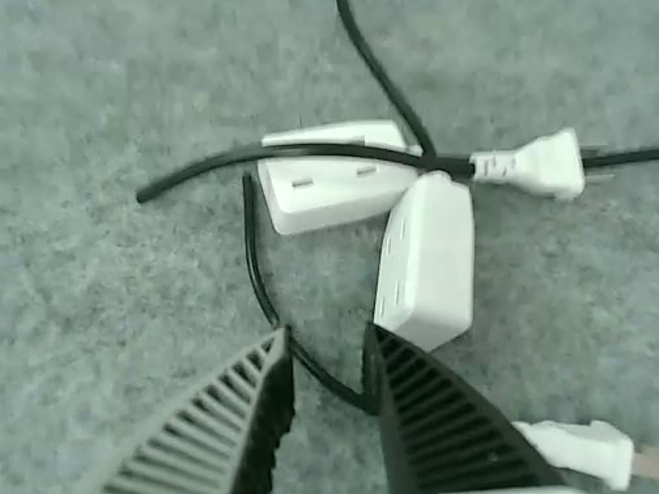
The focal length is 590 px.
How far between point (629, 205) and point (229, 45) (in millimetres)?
164

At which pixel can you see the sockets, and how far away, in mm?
(327,181), 184 mm

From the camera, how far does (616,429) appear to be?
192mm

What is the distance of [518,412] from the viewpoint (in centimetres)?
18.8

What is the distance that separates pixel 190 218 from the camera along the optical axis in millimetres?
193

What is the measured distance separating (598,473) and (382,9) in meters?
0.191

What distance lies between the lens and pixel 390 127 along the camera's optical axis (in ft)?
0.648

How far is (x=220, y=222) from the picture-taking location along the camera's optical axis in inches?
7.61

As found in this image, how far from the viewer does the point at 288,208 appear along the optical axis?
0.180 metres

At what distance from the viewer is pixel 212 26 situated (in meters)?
0.229

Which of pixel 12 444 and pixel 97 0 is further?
pixel 97 0

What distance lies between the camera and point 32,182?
19.2 cm

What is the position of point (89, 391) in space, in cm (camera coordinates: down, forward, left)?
(4.1, 17.0, 6.8)

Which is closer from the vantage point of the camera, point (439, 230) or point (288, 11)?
point (439, 230)

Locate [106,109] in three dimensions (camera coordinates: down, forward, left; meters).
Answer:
(-0.048, 0.208, 0.078)

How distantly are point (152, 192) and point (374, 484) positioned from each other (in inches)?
4.39

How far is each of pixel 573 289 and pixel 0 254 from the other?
186 millimetres

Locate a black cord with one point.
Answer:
(254, 254)

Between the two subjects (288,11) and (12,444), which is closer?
(12,444)
